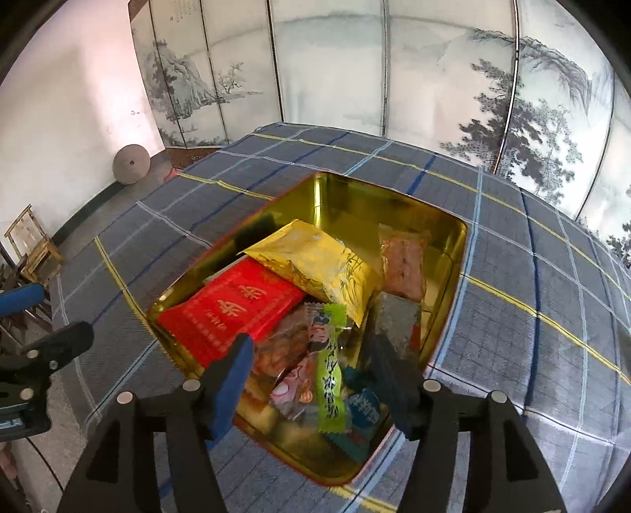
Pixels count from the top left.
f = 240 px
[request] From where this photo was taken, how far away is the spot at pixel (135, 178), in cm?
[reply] ~204.5 centimetres
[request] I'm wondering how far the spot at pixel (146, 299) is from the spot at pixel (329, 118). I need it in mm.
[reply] ~1055 millimetres
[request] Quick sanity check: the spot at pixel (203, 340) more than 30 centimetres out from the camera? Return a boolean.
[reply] False
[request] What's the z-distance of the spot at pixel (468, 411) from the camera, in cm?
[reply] ~5.9 centimetres
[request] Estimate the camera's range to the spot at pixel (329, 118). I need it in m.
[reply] ~0.935 metres
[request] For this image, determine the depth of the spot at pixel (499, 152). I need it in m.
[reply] ~0.607 metres
